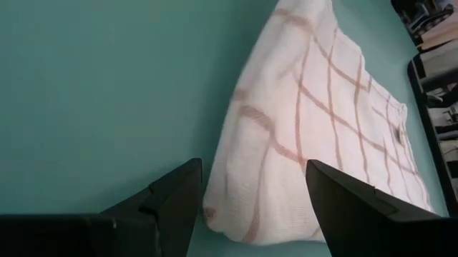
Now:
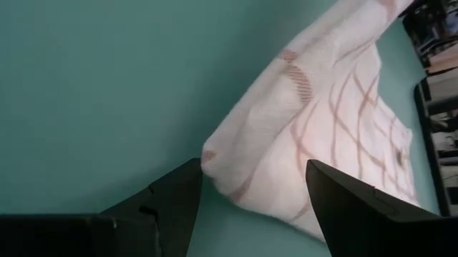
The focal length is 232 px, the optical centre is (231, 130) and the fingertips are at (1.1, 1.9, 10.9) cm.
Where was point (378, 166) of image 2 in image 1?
[380, 151]
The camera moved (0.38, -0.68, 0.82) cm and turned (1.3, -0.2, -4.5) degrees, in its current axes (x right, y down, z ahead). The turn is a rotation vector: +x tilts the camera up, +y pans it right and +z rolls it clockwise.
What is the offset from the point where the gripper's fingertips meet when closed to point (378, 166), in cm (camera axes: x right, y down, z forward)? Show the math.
Match in image 1: (380, 151)
Lens distortion: small
Corrected for the turn = (380, 151) rotated by (-1.3, 0.2, 4.5) degrees = (379, 168)
Parallax in y = 168 - 166 = 2 px, too small to triangulate
Depth by eye ≈ 25.2 cm
Right of the camera ≈ 16.1 cm
Down from the camera ≈ 4.0 cm
Offset = (right, down, depth) - fingertips = (16.1, 4.0, 25.2) - (1.1, 1.9, 10.9) = (15.0, 2.1, 14.3) cm
If I closed now, would that point be between the fingertips? no
